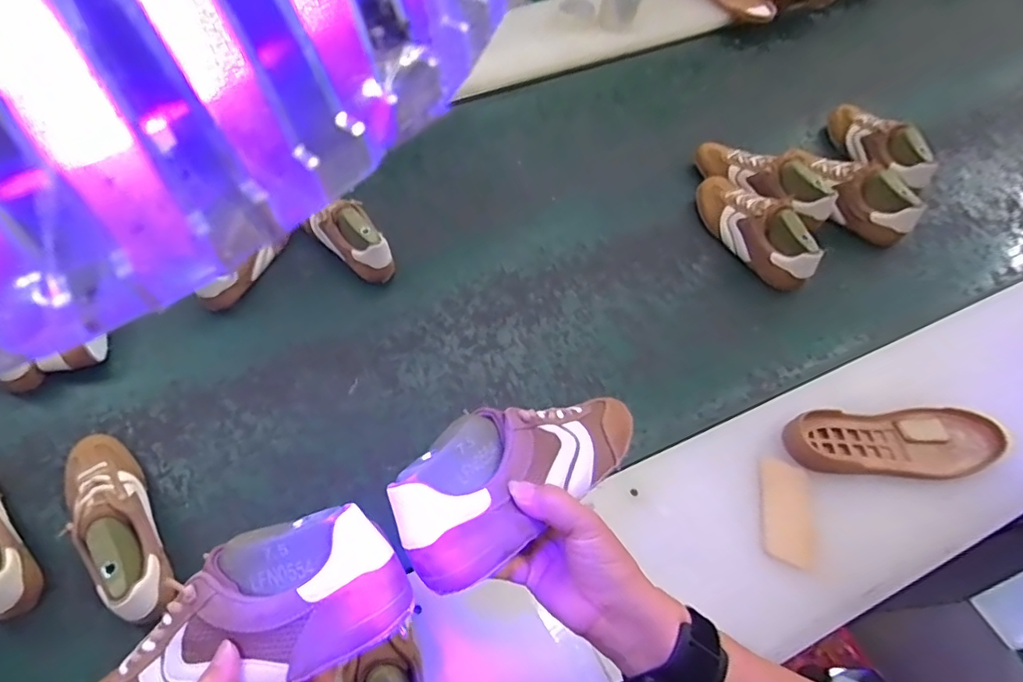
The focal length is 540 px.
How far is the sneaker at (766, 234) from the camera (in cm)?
89.5
